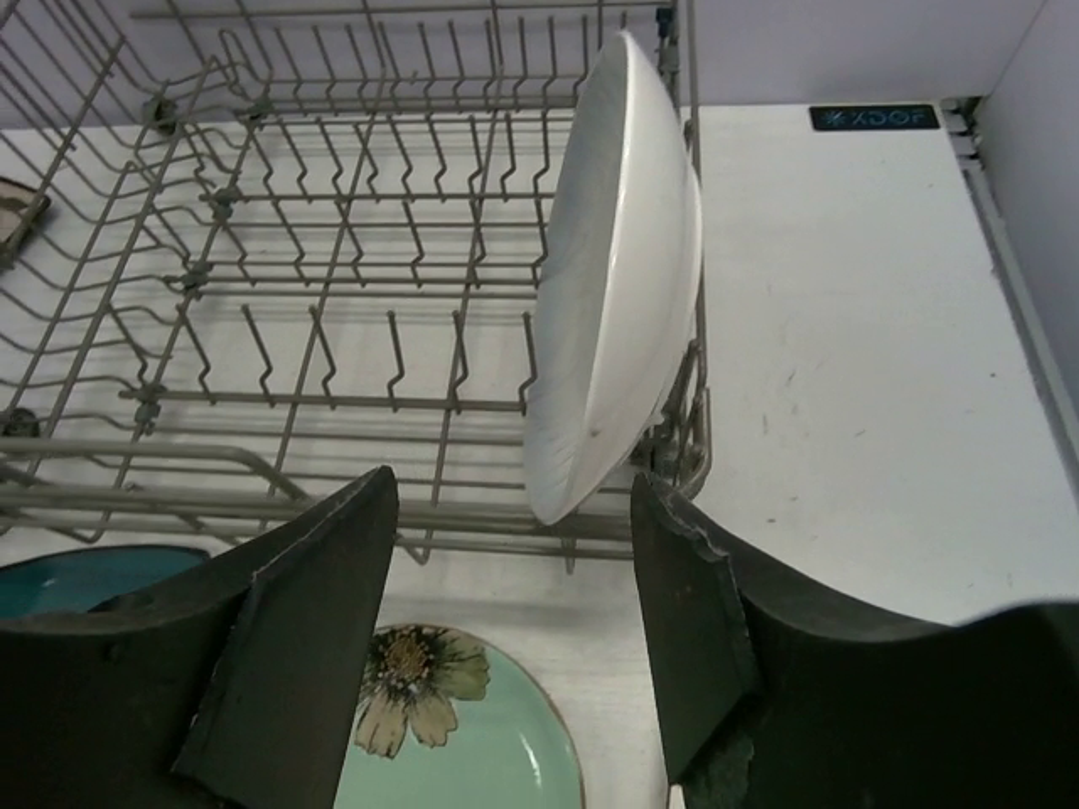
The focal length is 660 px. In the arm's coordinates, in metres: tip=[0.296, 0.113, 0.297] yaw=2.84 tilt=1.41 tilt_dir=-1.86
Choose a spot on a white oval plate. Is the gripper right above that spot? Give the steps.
White oval plate: pixel (616, 272)
Spot straight below the gripper: (576, 675)
Error right in the picture ≈ 0.025 m
Error up in the picture ≈ 0.051 m
Picture right, in the arm's axes = (cos(yaw), sin(yaw)) = (cos(2.84), sin(2.84)) = (-0.955, 0.297)
Picture up, in the arm's axes = (-sin(yaw), cos(yaw)) = (-0.297, -0.955)
Move = error right × picture right + error up × picture up = 0.025 × (-0.955, 0.297) + 0.051 × (-0.297, -0.955) = (-0.039, -0.041) m
Target = tip + move = (0.296, 0.113) + (-0.039, -0.041) = (0.257, 0.072) m
Length of the move = √((-0.039)² + (-0.041)²) = 0.057 m
Lined up (within 0.02 m)? 0.057 ≥ 0.02, so no
